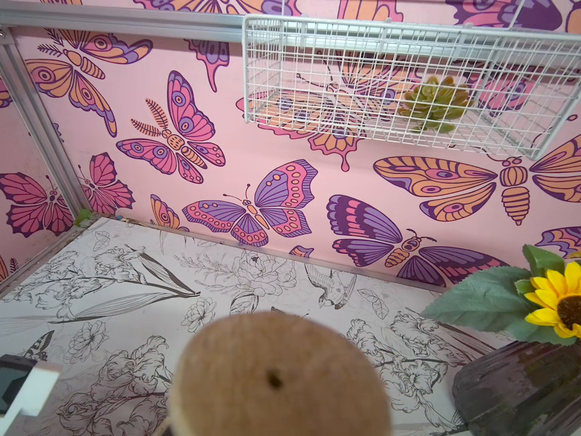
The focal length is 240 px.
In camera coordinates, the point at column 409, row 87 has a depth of 14.6 in.
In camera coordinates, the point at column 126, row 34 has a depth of 15.1 in.
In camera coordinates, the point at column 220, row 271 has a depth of 20.1 in.
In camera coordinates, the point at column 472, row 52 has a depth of 11.9 in.
